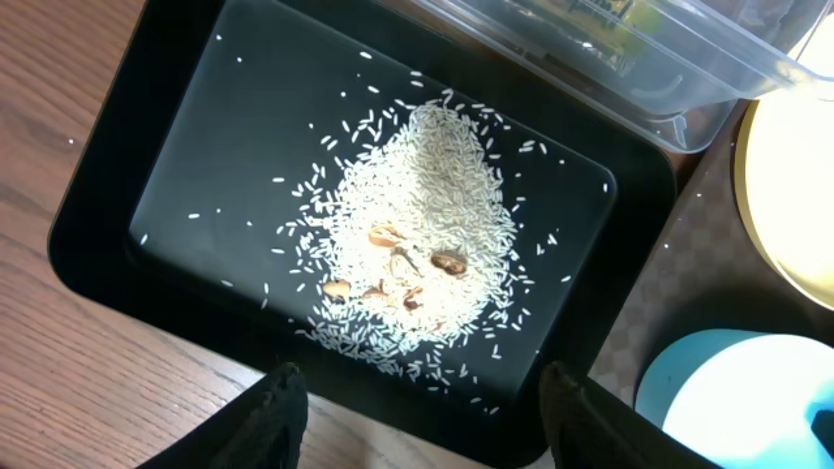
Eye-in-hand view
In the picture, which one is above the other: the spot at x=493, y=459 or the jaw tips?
In the picture, the jaw tips are above the spot at x=493, y=459.
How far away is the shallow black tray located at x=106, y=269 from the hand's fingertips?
The fingertips are 0.209 m from the shallow black tray located at x=106, y=269.
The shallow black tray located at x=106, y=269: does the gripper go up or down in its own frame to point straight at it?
In the end effector's frame, the vertical direction toward the shallow black tray located at x=106, y=269 is down.
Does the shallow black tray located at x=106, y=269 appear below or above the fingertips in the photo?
The shallow black tray located at x=106, y=269 appears above the fingertips in the photo.
